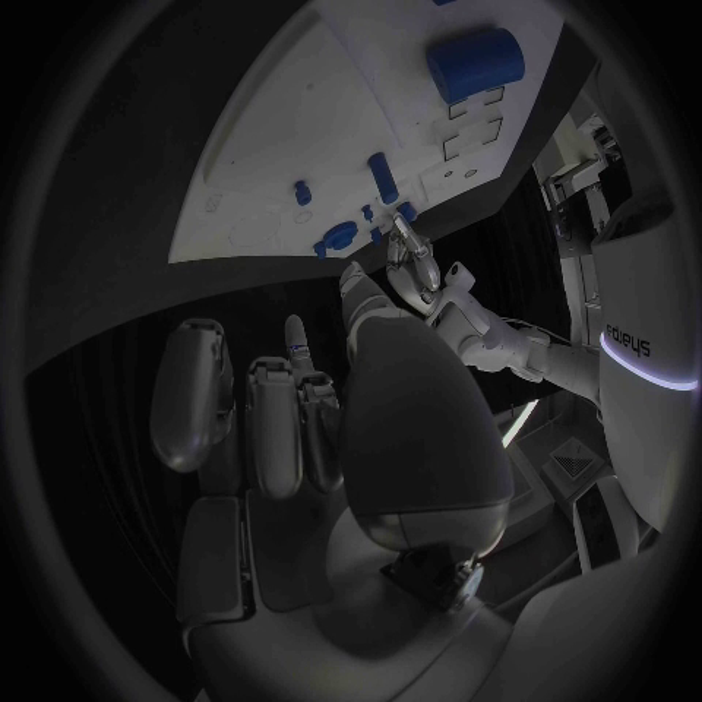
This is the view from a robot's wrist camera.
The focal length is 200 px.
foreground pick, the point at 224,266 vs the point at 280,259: the point at 224,266
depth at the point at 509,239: 102 centimetres
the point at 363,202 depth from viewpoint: 25 centimetres
